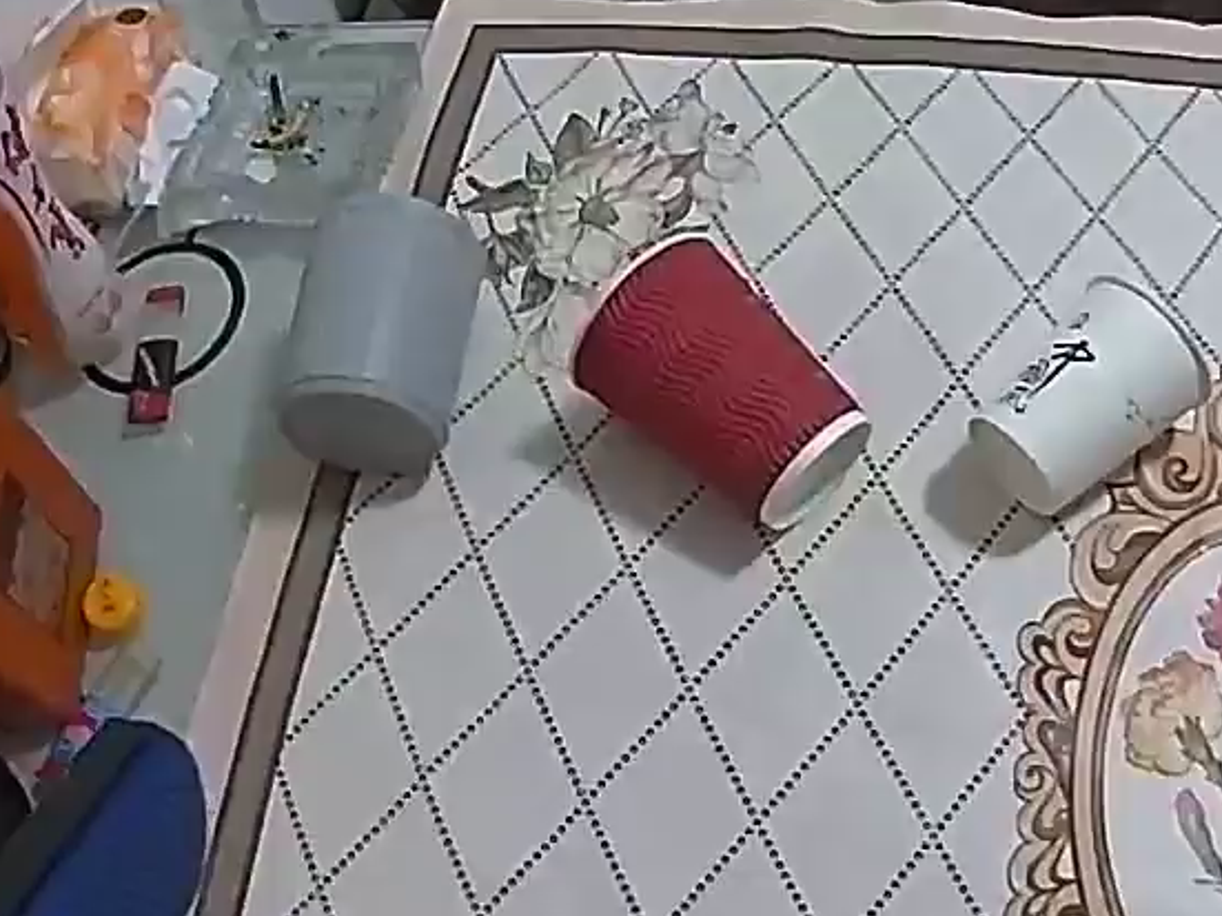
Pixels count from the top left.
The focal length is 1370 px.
1. What would a ruler say the grey cup located at 375,331 is, lengthwise (centimetres)?
around 13.4 centimeters
2. Guess how far the red ribbed cup located at 713,380 is from the lens. Give it in centimetres.
around 56.2 centimeters
3. Actual length of the red ribbed cup located at 713,380, please. Give it in centimetres.
around 12.3 centimeters
4. the depth at the grey cup located at 375,331 (centimetres)?
around 58.7 centimeters
5. Width of the red ribbed cup located at 713,380 please. Give it in centimetres.
around 7.7 centimeters
